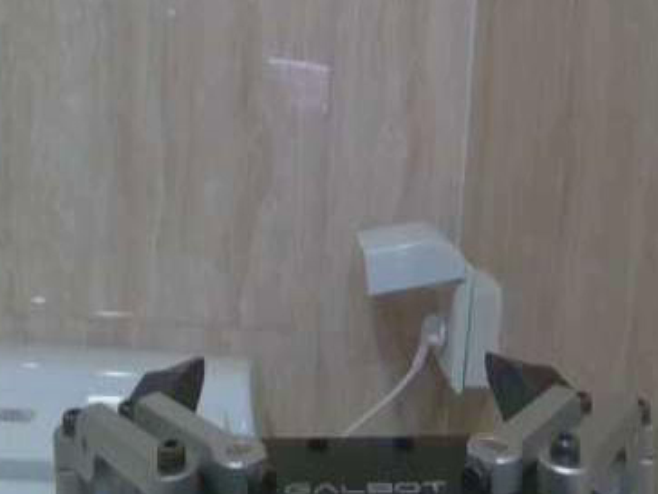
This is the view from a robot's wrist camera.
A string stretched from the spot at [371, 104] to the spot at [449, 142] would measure 5 inches.
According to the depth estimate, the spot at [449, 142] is 31 inches from the camera.
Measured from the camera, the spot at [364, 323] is 32 inches away.
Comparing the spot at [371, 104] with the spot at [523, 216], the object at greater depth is the spot at [371, 104].
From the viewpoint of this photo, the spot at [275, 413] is 32 inches away.
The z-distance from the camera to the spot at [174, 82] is 30 inches.
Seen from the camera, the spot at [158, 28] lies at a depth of 30 inches.
